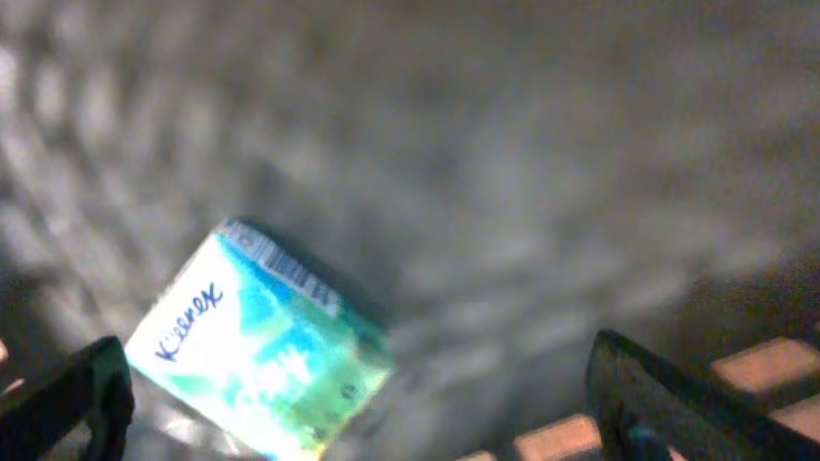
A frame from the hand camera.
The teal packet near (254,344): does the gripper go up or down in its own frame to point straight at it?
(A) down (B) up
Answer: (A) down
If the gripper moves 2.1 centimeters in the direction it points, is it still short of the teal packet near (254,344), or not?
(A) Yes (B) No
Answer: (A) Yes
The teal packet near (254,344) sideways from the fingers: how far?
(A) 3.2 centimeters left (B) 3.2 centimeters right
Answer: (A) 3.2 centimeters left
